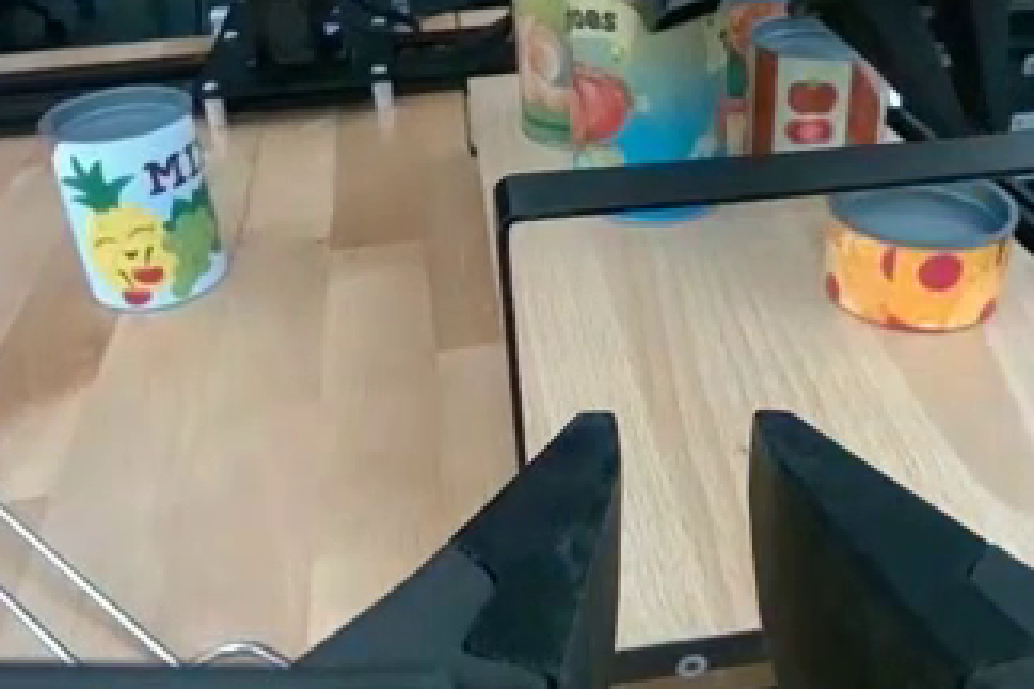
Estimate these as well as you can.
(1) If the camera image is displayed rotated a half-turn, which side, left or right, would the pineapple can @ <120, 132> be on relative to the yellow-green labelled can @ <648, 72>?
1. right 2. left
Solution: 1. right
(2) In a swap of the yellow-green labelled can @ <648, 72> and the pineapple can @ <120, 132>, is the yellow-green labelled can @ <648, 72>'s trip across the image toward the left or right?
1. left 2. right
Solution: 1. left
